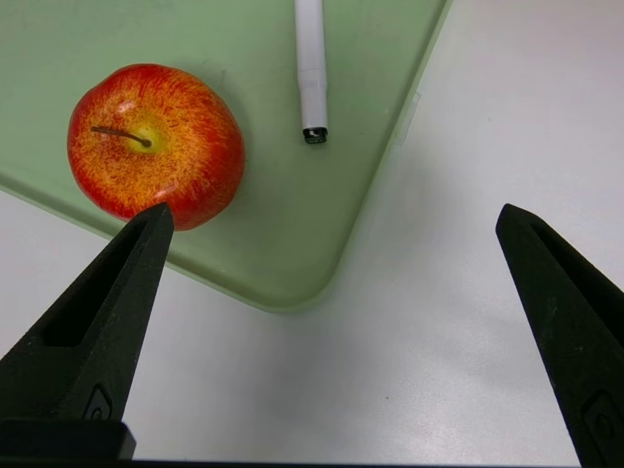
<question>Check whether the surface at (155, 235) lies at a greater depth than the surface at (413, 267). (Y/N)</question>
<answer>N</answer>
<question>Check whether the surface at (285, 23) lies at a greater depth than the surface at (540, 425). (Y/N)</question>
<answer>Y</answer>
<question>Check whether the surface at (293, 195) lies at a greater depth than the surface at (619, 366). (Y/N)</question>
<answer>Y</answer>
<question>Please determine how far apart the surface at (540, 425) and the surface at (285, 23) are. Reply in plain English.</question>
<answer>Straight-line distance, the surface at (540, 425) to the surface at (285, 23): 255 millimeters.</answer>
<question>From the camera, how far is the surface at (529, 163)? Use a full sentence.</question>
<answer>The surface at (529, 163) appears at a camera distance of 225 millimeters.</answer>
